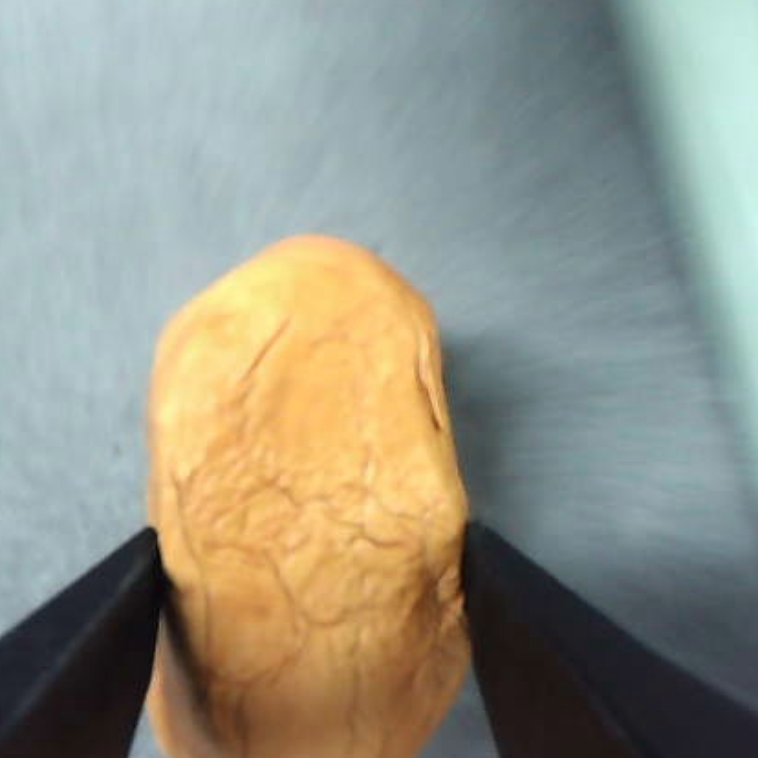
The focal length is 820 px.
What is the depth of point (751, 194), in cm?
15.0
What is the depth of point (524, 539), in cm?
19.0
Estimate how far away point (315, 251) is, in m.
0.128
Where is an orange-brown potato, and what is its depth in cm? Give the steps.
Position in the image: (308, 497)
Edge pixels: (151, 517), (465, 517)
Span in the image = 465 - 151 = 314 px
Physical span ~ 4.4 cm
Depth = focal length * physical span / span in the image = 820 * 4.4 / 314 = 11.5 cm
